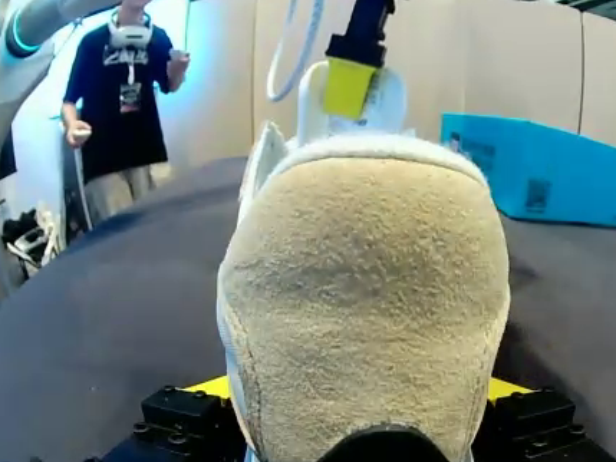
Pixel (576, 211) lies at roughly 0.33 m from the camera.
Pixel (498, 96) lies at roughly 1.46 m from the camera.
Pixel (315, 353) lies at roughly 0.06 m from the camera.
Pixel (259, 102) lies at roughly 1.87 m from the camera.
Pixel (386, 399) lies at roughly 0.05 m from the camera.
